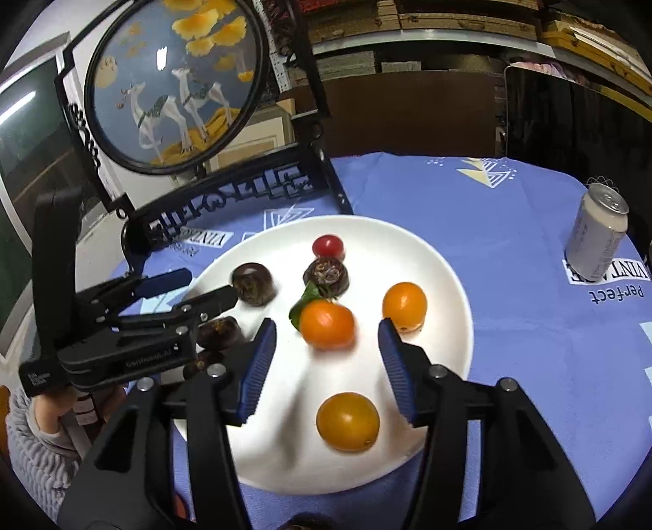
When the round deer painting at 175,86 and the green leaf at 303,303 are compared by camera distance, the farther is the round deer painting.
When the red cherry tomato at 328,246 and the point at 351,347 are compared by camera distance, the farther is the red cherry tomato at 328,246.
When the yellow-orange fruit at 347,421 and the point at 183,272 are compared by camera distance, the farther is the point at 183,272.
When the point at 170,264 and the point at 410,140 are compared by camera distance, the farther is the point at 410,140.
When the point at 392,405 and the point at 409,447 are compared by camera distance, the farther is the point at 392,405.
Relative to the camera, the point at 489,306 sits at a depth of 18.2cm.
